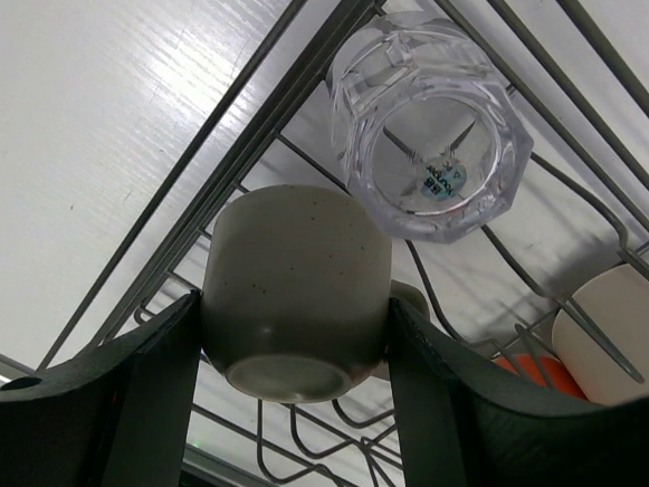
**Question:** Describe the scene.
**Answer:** A gripper with dark fingers is around a grayish cup above a dark wire rack. A clear faceted glass with a small sticker sits in the rack beside it. Part of a pale item and something orange-red show at the right, and the surface below is white.

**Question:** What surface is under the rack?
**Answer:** A shiny white surface

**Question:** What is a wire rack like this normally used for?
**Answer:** Holding and drying dishes

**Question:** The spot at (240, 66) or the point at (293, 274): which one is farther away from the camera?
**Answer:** The spot at (240, 66)

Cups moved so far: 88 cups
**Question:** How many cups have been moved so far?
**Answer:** 88 cups

